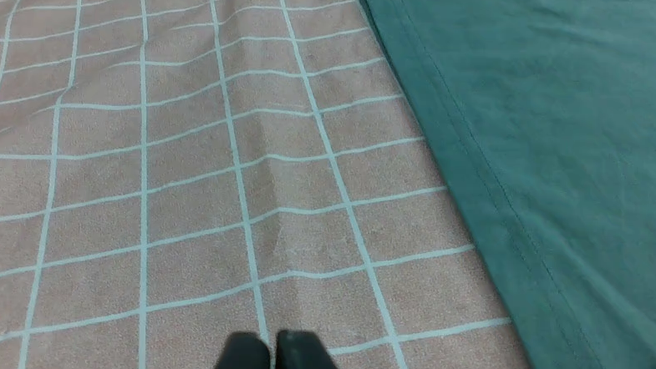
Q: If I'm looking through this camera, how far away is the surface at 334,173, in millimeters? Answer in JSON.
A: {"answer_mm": 356}
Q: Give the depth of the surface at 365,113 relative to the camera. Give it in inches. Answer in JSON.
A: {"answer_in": 15.4}
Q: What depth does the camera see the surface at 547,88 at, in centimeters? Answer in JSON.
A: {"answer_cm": 39.0}
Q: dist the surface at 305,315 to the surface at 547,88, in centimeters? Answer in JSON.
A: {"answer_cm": 18.3}
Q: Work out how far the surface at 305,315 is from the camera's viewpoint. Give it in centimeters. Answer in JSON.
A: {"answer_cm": 28.8}
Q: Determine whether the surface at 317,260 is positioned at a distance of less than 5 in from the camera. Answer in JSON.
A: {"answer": false}
